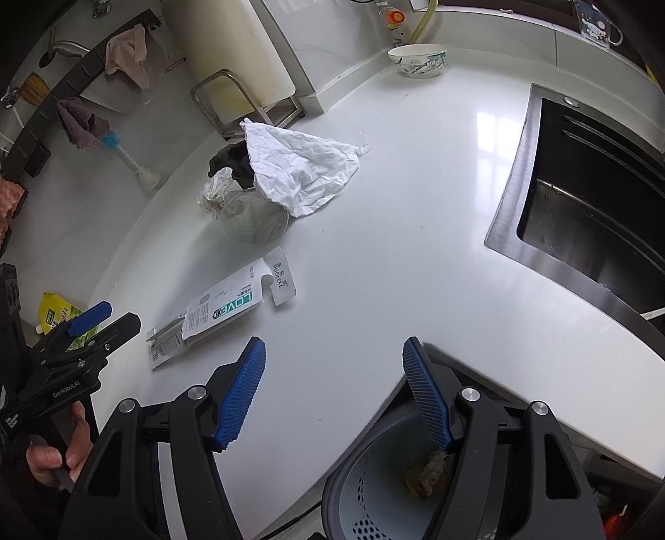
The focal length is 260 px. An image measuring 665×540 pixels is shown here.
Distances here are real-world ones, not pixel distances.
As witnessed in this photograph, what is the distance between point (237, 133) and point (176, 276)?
0.33 meters

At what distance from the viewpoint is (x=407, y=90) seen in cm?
33.6

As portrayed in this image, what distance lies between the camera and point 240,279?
0.23m

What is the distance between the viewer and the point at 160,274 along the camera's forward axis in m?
0.34

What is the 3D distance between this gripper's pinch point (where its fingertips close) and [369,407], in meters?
0.07

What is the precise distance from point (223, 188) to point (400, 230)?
22.2 cm

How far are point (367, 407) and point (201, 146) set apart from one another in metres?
0.60

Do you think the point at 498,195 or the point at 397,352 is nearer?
the point at 397,352

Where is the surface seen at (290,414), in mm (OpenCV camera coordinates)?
(-34, 103, 180)

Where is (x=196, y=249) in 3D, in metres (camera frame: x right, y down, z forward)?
(-0.196, -0.049, 0.327)

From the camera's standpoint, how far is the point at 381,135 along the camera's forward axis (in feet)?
0.96

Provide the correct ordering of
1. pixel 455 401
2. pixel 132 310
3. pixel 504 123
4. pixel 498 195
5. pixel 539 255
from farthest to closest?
pixel 132 310 → pixel 504 123 → pixel 498 195 → pixel 539 255 → pixel 455 401

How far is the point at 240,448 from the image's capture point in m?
0.18

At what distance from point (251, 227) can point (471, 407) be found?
0.28 m

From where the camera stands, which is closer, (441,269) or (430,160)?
(441,269)

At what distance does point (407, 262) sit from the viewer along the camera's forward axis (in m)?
0.20

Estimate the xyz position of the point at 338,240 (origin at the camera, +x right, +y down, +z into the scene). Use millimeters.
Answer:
(4, -40, 238)

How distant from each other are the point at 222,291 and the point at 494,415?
23.9cm

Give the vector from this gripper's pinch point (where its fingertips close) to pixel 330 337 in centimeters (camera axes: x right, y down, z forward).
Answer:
(-0.4, 0.6, 6.9)

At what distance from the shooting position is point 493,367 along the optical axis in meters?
0.14

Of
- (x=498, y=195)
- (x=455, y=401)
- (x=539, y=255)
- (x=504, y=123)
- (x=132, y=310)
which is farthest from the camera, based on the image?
(x=132, y=310)

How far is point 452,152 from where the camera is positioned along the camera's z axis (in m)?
0.24

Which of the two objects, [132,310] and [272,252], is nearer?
[272,252]

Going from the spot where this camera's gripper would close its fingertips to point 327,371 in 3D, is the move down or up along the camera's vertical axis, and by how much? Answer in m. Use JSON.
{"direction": "down", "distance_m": 0.030}

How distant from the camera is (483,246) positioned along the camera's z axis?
0.18 metres

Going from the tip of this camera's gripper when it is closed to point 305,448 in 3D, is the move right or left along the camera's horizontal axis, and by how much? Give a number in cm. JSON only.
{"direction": "left", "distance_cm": 2.2}

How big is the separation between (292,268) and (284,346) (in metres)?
0.07
